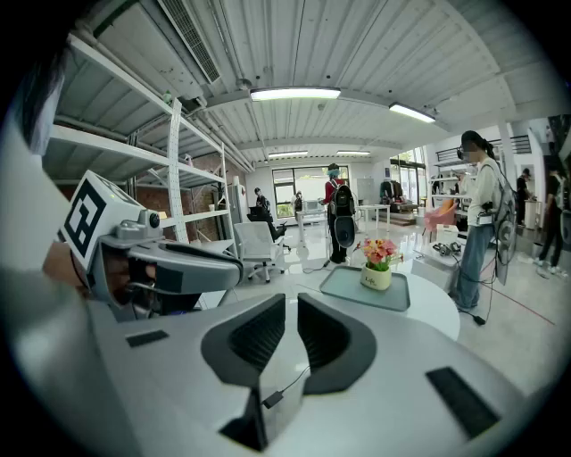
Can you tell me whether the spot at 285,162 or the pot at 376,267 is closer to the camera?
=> That's the pot at 376,267.
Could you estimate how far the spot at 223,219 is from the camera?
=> Maybe 226 cm.
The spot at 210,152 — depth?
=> I'd estimate 159 cm.
